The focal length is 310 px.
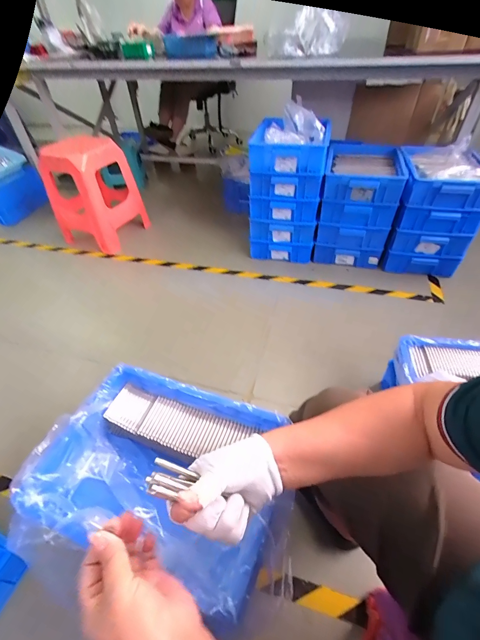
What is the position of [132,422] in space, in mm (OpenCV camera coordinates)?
(-226, 216, 648)

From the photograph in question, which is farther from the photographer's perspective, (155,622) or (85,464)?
(85,464)

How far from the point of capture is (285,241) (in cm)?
136.2

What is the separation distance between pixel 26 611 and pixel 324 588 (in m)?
0.642

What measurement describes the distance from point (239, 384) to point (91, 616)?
731mm

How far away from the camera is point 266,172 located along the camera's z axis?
3.724 feet

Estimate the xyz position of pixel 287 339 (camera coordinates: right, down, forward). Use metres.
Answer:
(0.230, 0.093, 1.503)

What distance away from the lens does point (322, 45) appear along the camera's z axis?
1.003 m

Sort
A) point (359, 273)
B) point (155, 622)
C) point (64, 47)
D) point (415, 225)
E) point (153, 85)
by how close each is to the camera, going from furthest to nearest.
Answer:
point (153, 85) > point (64, 47) > point (359, 273) > point (415, 225) > point (155, 622)

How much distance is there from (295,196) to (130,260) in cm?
81.9

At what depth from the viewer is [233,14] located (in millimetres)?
1657

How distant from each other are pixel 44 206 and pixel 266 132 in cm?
127.0

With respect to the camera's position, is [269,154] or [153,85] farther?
[153,85]

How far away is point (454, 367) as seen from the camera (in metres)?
0.799

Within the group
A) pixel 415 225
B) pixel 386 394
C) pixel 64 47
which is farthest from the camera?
pixel 64 47

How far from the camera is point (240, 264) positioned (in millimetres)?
1482

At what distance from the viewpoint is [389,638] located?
0.447 metres

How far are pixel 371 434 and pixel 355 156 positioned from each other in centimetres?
124.7

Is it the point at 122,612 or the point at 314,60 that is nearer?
the point at 122,612

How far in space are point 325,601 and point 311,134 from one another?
54.33 inches

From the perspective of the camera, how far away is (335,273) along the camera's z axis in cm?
141.4

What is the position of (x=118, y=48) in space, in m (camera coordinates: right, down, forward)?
(-0.550, -1.230, 1.397)

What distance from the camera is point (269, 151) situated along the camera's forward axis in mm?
1137
